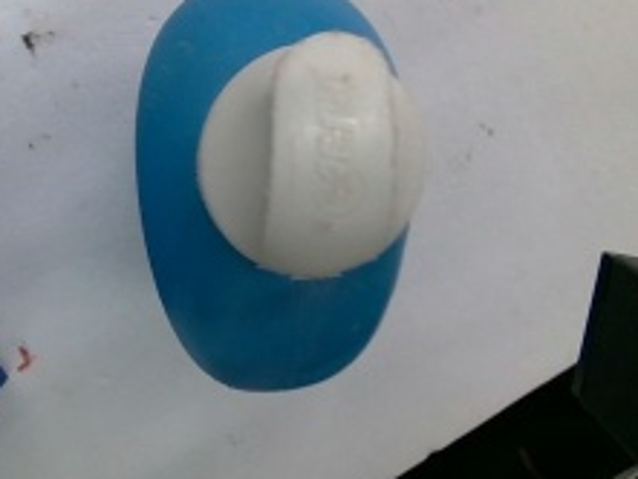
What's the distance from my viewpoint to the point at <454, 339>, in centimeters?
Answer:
Approx. 30.8 centimeters
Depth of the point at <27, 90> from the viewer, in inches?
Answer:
Approx. 9.8 inches
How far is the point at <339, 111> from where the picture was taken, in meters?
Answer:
Approx. 0.079 meters
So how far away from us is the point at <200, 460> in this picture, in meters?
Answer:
Approx. 0.284 meters
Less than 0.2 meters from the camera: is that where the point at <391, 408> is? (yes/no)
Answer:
No
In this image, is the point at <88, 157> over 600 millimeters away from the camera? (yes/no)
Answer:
No
